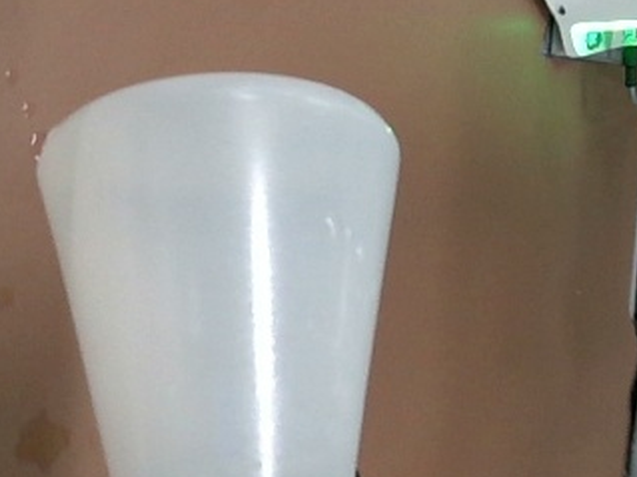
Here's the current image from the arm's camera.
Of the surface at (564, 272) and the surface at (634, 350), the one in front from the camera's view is the surface at (564, 272).
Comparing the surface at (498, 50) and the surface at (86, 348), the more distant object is the surface at (498, 50).
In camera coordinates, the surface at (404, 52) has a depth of 502 millimetres.
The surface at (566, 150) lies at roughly 662 millimetres from the camera.
